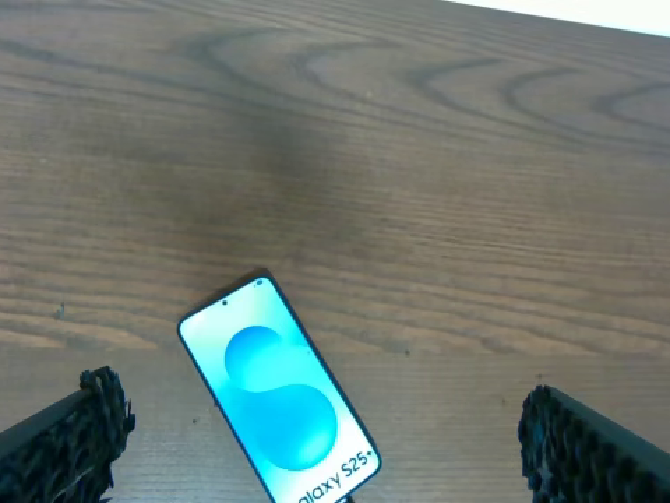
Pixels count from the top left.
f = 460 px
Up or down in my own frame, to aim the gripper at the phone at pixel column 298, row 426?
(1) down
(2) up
(1)
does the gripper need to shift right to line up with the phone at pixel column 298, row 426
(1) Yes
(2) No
(2)
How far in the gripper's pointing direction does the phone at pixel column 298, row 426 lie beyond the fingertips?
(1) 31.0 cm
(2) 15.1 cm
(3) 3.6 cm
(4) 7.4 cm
(2)
